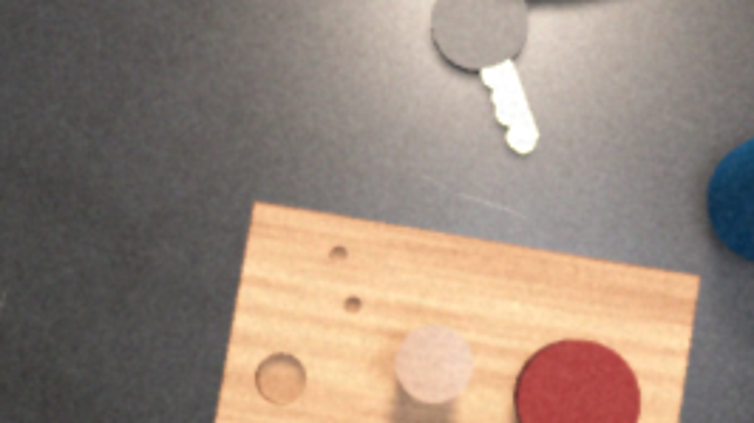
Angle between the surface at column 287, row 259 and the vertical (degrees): 90
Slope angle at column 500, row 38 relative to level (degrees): 1
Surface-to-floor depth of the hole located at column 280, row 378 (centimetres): 0.6
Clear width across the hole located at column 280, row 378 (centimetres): 1.3
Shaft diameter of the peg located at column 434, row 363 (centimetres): 1.6
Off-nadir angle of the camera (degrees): 7
